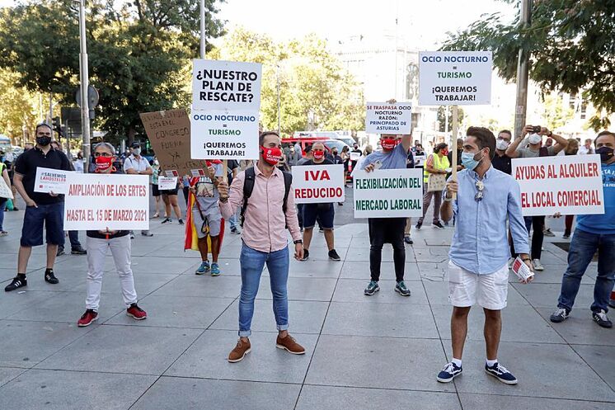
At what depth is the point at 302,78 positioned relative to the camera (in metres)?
52.0

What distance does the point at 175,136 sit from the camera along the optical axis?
6816 millimetres

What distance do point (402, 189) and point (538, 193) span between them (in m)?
1.63

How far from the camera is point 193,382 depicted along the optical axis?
13.9 feet

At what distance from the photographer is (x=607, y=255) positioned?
5.57 metres

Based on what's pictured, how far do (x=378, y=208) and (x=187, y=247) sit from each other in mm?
2921

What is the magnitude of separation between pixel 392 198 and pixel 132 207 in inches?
125

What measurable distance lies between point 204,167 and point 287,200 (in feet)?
5.08

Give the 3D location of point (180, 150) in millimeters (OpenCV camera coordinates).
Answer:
(-1589, -683, 6863)

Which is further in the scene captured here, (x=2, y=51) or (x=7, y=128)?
(x=7, y=128)

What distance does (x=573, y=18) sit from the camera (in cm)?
817

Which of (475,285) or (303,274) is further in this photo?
(303,274)

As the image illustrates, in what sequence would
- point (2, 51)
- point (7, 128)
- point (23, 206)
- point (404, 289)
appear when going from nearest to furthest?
point (404, 289)
point (23, 206)
point (2, 51)
point (7, 128)

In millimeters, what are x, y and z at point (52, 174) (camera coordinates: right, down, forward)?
(-3278, -392, 7023)

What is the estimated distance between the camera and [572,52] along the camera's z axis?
9414 mm

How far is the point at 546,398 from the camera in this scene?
3980 millimetres

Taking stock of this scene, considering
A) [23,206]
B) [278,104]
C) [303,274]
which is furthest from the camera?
[278,104]

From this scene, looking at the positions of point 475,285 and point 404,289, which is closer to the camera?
point 475,285

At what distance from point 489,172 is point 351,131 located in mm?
60932

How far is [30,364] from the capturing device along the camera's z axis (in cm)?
458

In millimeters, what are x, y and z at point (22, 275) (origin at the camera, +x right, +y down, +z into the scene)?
(-3635, 894, 6977)

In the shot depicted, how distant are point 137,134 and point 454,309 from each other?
28317mm

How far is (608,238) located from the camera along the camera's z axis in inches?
218
